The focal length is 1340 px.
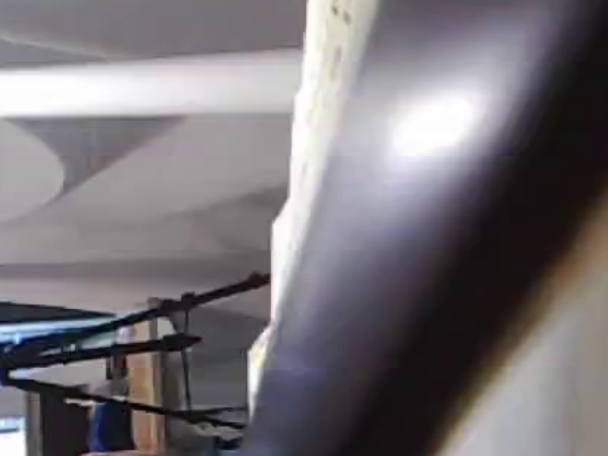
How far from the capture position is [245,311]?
2.99m

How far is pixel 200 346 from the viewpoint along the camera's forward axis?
10.164ft

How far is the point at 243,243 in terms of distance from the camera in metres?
3.10

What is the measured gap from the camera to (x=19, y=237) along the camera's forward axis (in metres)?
2.97

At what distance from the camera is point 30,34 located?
220.3 cm

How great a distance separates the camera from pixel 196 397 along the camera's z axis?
3255 mm

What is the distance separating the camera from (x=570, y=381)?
54.5 centimetres

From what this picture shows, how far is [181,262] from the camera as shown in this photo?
10.402ft

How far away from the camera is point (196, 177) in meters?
2.79
